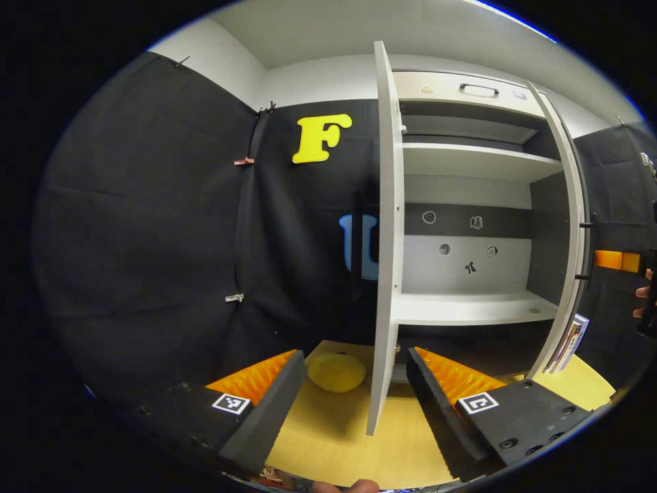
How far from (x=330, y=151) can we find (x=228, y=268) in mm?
758

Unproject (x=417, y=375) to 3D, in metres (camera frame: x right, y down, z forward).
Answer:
(0.052, 0.090, 0.104)

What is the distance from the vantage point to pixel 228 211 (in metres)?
0.905

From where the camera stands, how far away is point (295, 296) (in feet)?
3.254

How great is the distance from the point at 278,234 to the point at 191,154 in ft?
1.851

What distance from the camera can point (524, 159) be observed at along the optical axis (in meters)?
0.338

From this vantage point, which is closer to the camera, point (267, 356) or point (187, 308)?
point (187, 308)

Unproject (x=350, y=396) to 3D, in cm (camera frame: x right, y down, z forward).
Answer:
(5.1, 52.3, 52.1)

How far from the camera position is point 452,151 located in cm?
41.7

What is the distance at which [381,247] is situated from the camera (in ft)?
0.668

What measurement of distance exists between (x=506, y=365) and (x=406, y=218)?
24.87 inches

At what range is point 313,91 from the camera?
0.955 metres

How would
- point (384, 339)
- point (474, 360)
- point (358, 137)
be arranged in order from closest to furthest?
point (384, 339), point (474, 360), point (358, 137)

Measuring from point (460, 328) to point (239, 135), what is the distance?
4.351 ft

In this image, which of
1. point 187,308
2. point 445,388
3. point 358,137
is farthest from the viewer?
point 358,137

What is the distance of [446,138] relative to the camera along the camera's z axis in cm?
59.4

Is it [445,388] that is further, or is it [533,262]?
[533,262]

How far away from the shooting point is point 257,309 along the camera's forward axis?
99.5 centimetres

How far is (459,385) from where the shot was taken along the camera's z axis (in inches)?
2.94

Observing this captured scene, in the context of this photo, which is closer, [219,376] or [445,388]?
[445,388]

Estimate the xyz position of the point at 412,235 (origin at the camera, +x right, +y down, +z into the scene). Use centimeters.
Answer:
(27.0, -4.0, 67.0)

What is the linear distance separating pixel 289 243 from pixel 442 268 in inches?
25.62

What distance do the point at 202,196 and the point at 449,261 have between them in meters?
0.949
